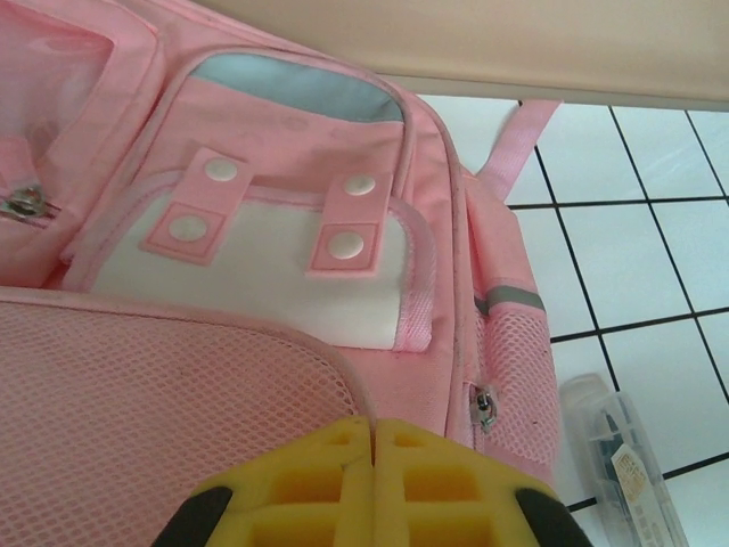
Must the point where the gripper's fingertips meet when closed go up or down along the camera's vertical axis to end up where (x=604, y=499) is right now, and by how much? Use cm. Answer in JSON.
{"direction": "down", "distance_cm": 10.1}

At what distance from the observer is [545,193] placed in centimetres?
34.7

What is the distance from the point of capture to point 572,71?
38.3 centimetres

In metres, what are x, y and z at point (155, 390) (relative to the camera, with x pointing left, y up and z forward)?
(0.056, -0.031, 0.122)

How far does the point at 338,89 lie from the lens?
0.256m

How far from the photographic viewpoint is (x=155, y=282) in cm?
17.5

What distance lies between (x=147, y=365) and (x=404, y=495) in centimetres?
9.1

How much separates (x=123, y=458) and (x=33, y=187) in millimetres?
141

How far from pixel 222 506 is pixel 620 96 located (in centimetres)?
48.4

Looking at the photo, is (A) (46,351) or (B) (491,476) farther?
(A) (46,351)

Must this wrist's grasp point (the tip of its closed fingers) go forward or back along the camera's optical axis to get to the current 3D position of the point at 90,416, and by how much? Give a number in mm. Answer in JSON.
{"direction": "forward", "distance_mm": 23}

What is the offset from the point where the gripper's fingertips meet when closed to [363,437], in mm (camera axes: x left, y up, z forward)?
(1, 6, -13)

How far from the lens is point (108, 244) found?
0.182m

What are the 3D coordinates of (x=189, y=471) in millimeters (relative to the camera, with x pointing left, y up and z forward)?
(43, -49, 113)

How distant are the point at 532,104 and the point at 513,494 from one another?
379 millimetres

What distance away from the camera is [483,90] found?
36.4 cm

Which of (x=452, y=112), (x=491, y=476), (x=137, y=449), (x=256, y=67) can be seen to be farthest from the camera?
(x=452, y=112)

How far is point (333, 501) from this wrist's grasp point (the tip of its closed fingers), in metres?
0.024

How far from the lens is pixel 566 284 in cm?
32.4

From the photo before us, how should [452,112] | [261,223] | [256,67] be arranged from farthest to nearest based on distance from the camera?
[452,112]
[256,67]
[261,223]

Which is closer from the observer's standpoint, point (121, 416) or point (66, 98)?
point (121, 416)

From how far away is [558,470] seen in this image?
0.903ft

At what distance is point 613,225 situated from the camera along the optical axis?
35.9 cm

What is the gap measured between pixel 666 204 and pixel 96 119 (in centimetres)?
42.8

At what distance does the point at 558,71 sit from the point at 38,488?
43.0 centimetres

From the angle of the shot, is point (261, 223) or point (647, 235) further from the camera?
point (647, 235)

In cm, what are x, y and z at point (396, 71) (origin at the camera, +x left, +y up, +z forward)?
(-2.7, 15.7, 34.5)
